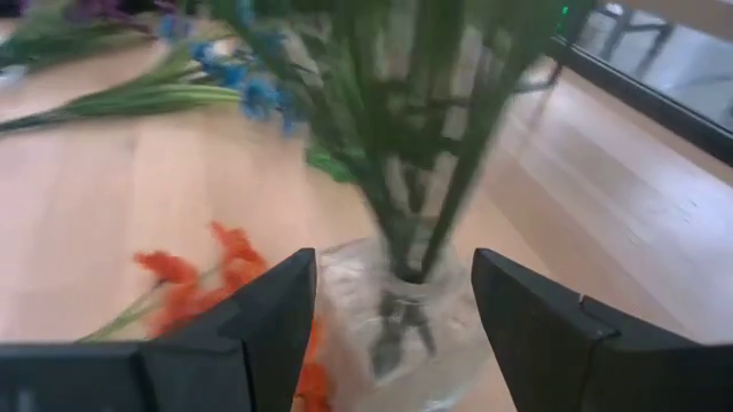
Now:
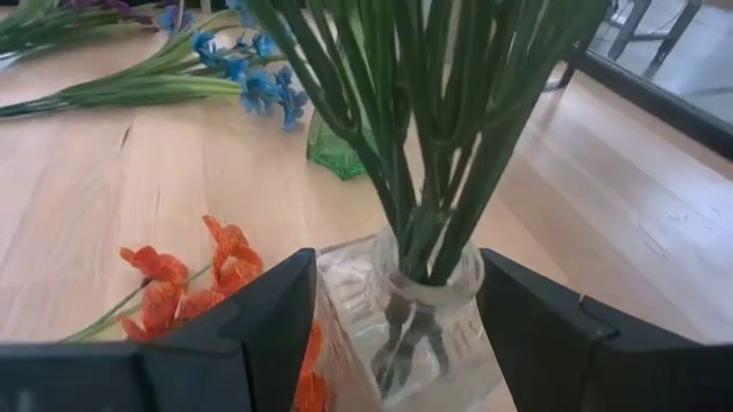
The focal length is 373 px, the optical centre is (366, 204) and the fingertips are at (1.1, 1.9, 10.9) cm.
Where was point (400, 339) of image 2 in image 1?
[391, 329]
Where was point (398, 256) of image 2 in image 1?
[386, 259]
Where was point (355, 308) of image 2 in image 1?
[352, 303]
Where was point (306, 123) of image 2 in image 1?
[303, 128]
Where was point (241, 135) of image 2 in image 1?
[241, 141]
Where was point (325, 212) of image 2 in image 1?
[324, 214]
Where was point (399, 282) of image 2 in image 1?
[388, 279]
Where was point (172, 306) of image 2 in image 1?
[184, 305]
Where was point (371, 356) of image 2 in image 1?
[366, 345]
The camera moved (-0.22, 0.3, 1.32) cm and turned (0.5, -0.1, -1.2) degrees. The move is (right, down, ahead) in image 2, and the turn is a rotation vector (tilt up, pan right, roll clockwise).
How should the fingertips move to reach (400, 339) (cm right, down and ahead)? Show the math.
In image 1: (391, 329)
Lens distortion: small
Without the rotation = (391, 329) rotated by (-0.5, 0.1, 1.2) degrees = (389, 333)
Disparity in x = 389 - 400 = -11 px
Pixels from centre = 389 - 366 = 23 px
Depth = (focal length * move right - pixels from centre * move ahead) / disparity = (373 * (-0.22) - 23 * 1.32) / (-11) = (-82.06 - 30.36) / (-11) = -112.42 / (-11) = 10.2 cm
Right of the camera = (x - centre x) * depth / focal length = (400 - 366) * 10.2 / 373 = 0.9 cm
Down from the camera = (y - centre y) * depth / focal length = (339 - 204) * 10.2 / 373 = 3.7 cm
Offset = (right, down, depth) - fingertips = (0.9, 3.7, 10.2) - (1.1, 1.9, 10.9) = (-0.2, 1.8, -0.7) cm
Would the fingertips close on that exact spot? maybe
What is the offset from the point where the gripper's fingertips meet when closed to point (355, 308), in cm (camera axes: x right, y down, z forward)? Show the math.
In image 1: (352, 303)
Lens distortion: small
Without the rotation = (352, 303) rotated by (-0.5, 0.1, 1.2) degrees = (351, 306)
Disparity in x = 351 - 355 = -4 px, too small to triangulate
Depth by eye ~ 10.9 cm
Right of the camera = (x - centre x) * depth / focal length = (355 - 366) * 10.9 / 373 = -0.3 cm
Down from the camera = (y - centre y) * depth / focal length = (308 - 204) * 10.9 / 373 = 3.0 cm
Offset = (right, down, depth) - fingertips = (-0.3, 3.0, 10.9) - (1.1, 1.9, 10.9) = (-1.4, 1.1, 0.0) cm
Would the fingertips close on that exact spot? maybe
